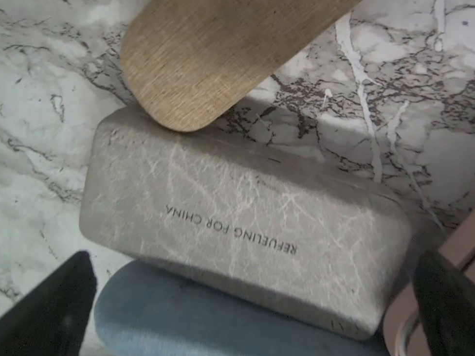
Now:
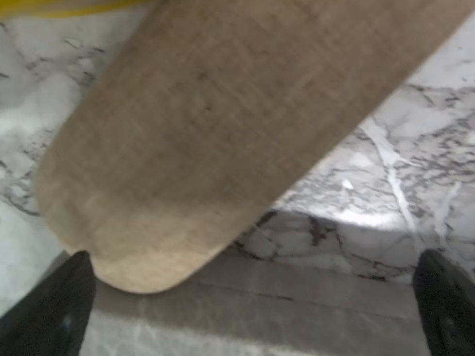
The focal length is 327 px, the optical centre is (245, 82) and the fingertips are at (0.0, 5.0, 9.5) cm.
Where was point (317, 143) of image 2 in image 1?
[310, 24]
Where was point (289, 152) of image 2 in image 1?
[292, 27]
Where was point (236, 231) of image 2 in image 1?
[251, 81]
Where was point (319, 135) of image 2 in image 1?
[312, 18]
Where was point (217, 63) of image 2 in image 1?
out of view
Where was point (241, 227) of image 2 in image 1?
[255, 78]
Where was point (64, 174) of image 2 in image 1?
[148, 30]
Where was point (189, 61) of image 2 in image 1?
out of view
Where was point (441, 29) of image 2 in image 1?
out of view
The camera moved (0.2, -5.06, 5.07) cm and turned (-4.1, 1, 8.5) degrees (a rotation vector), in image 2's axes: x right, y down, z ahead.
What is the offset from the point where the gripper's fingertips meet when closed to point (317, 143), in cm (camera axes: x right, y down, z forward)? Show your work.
Same point in image 1: (310, 24)
Lens distortion: small
Without the rotation = (310, 24) rotated by (4.1, -1, -8.5) degrees = (294, -9)
Shift in y = -9 - 143 = -152 px
Pixels from centre = -9 - 82 = -91 px
Depth = (focal length * move down - pixels from centre * move ahead) / shift = (327 * (-5.06) - (-91) * 5.07) / (-152) = (-1654.62 - (-461.37)) / (-152) = -1193.25 / (-152) = 7.9 cm
Right of the camera = (x - centre x) * depth / focal length = (317 - 245) * 7.9 / 327 = 1.7 cm
Down from the camera = (y - centre y) * depth / focal length = (143 - 82) * 7.9 / 327 = 1.5 cm
Offset = (right, down, depth) - fingertips = (1.7, 1.5, 7.9) - (0.0, 5.0, 9.5) = (1.7, -3.5, -1.6) cm
Between the fingers? no
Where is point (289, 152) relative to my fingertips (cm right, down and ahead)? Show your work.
Same point in image 1: (292, 27)
Lens distortion: small
Without the rotation = (292, 27) rotated by (4.1, -1, -8.5) degrees = (276, -3)
Shift in y = -3 - 152 = -155 px
Pixels from centre = -3 - 82 = -85 px
Depth = (focal length * move down - pixels from centre * move ahead) / shift = (327 * (-5.06) - (-85) * 5.07) / (-155) = (-1654.62 - (-430.95)) / (-155) = -1223.67 / (-155) = 7.9 cm
Right of the camera = (x - centre x) * depth / focal length = (289 - 245) * 7.9 / 327 = 1.1 cm
Down from the camera = (y - centre y) * depth / focal length = (152 - 82) * 7.9 / 327 = 1.7 cm
Offset = (right, down, depth) - fingertips = (1.1, 1.7, 7.9) - (0.0, 5.0, 9.5) = (1.1, -3.3, -1.6) cm
Between the fingers? no
